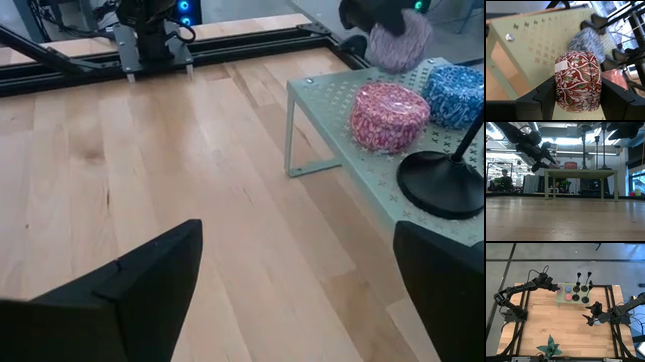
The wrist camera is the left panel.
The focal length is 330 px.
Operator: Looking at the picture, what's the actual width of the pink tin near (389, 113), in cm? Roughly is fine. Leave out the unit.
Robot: 6
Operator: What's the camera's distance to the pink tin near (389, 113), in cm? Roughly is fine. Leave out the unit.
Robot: 26
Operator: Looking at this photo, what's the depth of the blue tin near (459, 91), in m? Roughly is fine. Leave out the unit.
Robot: 0.29
